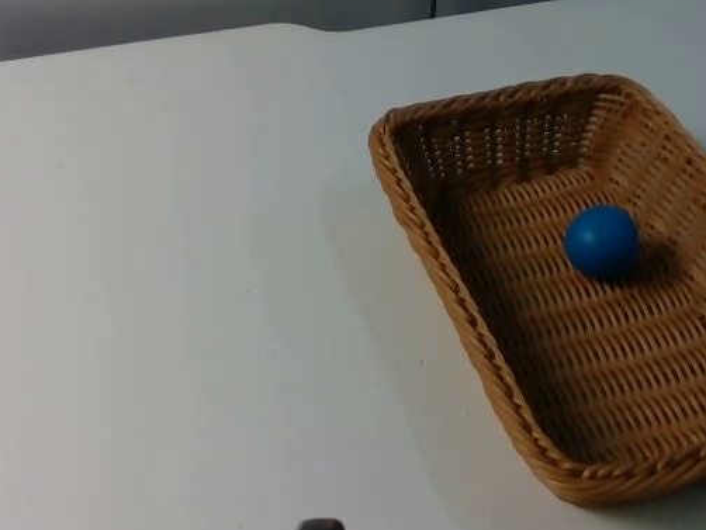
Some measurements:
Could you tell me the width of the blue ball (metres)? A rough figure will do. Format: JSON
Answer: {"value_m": 0.04}
